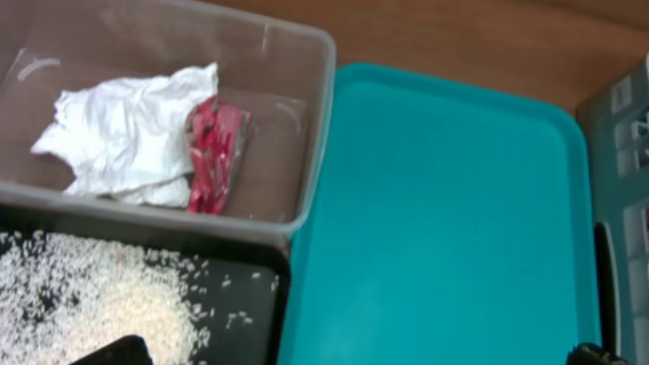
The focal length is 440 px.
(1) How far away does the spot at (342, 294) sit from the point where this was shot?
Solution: 39.2 cm
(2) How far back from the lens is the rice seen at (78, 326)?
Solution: 36.0 cm
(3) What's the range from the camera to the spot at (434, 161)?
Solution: 45.7 cm
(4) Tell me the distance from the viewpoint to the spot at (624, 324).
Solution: 37.1 cm
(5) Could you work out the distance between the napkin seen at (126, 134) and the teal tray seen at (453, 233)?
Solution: 31.6 cm
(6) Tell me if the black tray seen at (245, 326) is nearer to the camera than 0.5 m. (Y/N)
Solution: Y
